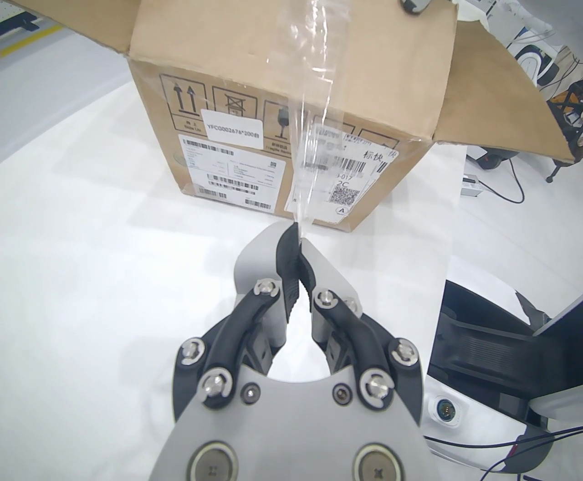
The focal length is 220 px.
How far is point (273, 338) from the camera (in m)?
0.096
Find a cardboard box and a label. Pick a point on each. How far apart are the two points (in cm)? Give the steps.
Cardboard box: at (426, 79), depth: about 15.8 cm
Label: at (229, 174), depth: about 23.2 cm
Offset in the image plane: about 17.8 cm
Depth offset = 23.2 - 15.8 = 7.4 cm
Distance = sqrt(offset in the image plane^2 + depth offset^2) = sqrt(17.8^2 + 7.4^2) = 19.3 cm
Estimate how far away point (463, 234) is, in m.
1.258
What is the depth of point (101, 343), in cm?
19.7
